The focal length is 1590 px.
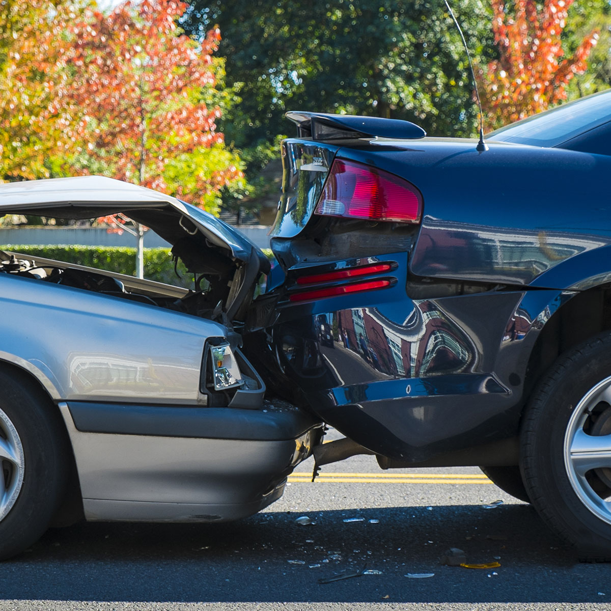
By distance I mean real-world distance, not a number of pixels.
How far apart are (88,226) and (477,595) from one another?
4099cm

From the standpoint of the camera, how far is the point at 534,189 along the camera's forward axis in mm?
5906

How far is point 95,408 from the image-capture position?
232 inches

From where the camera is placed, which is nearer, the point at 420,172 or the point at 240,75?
the point at 420,172

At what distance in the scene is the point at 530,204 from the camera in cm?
587

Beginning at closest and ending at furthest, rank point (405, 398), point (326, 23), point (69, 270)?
point (405, 398)
point (69, 270)
point (326, 23)

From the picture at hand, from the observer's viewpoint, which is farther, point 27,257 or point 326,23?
point 326,23

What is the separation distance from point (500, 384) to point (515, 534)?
1374 millimetres

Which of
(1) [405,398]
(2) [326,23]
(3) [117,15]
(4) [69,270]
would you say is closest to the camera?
(1) [405,398]

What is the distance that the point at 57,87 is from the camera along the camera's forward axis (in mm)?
25281

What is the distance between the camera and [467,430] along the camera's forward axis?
19.5ft

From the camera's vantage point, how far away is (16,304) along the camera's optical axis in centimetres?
600

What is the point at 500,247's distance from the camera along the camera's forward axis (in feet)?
19.1

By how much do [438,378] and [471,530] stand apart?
5.08ft

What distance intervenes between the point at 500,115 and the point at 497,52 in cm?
2532

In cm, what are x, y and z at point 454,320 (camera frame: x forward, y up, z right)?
(586, -5, 55)

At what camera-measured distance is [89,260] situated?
3253cm

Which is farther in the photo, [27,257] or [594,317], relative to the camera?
[27,257]

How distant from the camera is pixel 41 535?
6277 millimetres

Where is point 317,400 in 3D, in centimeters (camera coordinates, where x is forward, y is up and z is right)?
(605, -36, 5)

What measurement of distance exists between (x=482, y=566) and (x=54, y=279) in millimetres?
2936

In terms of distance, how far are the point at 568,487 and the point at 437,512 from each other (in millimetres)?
2003

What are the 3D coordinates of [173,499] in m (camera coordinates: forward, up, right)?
(5.93, -0.73, -0.49)
